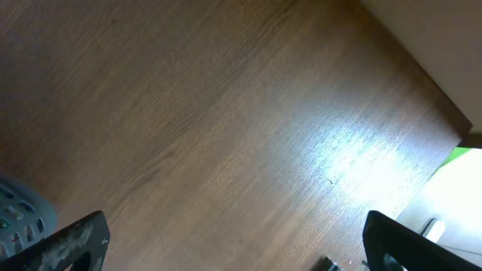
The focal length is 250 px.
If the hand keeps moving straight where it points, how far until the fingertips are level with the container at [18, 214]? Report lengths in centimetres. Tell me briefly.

The container at [18, 214] is 14.2 centimetres ahead.

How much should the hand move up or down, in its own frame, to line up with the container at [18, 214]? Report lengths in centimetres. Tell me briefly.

It's 12.9 centimetres down.

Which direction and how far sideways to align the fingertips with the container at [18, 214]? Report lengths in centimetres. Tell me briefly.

I'd say 25.5 centimetres left.

